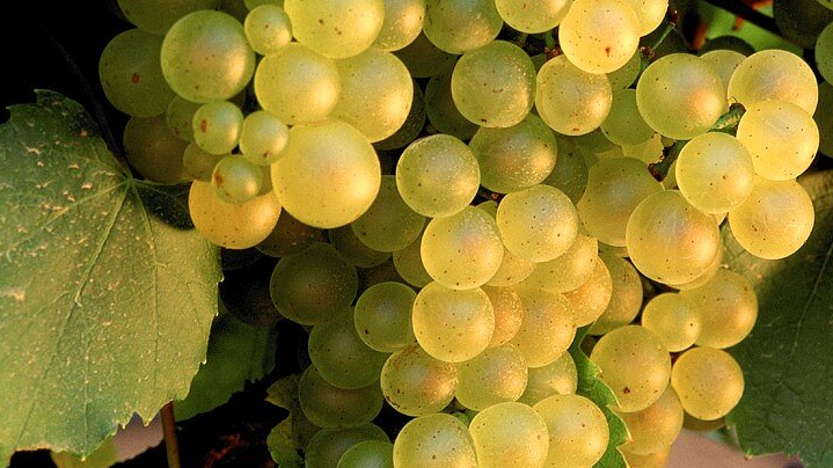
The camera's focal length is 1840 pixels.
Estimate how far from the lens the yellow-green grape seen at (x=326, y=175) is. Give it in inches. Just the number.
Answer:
10.7
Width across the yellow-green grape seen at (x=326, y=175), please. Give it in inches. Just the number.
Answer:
0.6
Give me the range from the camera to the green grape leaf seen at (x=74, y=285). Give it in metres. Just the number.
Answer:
0.285
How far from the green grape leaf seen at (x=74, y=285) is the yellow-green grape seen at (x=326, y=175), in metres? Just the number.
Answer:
0.047
